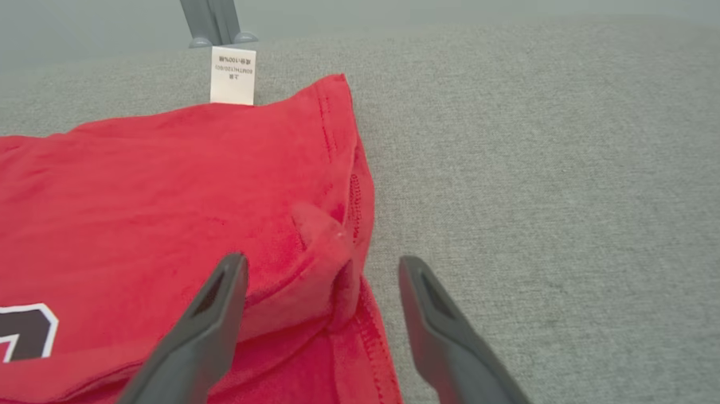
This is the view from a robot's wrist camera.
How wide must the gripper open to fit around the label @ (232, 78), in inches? 1.0 inches
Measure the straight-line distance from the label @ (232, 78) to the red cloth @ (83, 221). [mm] 115 millimeters
